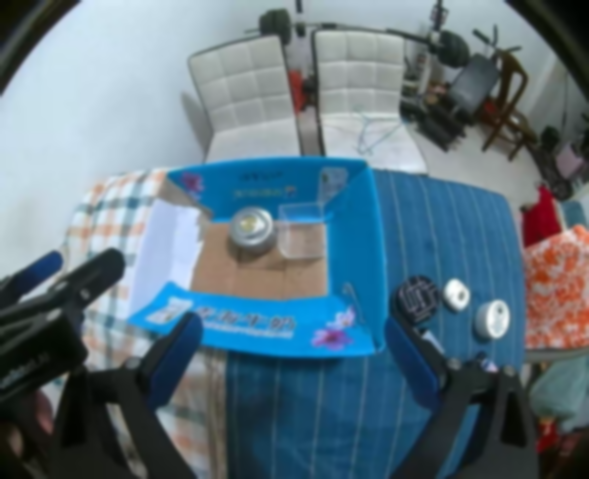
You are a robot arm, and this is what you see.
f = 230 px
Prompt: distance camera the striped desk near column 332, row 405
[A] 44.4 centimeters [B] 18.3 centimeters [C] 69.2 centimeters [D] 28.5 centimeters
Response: D

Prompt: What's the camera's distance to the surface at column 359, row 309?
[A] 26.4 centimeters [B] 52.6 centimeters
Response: A

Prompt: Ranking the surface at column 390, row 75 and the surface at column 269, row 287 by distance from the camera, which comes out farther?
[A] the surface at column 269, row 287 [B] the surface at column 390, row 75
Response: B

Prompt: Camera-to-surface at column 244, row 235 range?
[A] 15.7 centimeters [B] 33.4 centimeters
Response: B

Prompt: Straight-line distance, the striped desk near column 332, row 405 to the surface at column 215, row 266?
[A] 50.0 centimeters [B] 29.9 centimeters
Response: B

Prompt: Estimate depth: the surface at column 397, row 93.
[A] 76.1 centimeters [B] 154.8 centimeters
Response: A

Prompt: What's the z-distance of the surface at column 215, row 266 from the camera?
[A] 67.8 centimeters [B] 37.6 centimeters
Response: B

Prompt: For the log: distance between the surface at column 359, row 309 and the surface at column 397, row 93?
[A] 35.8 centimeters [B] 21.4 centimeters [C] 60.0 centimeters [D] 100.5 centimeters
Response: D

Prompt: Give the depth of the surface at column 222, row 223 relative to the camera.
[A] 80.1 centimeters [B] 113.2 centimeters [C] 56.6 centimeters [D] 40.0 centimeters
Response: D

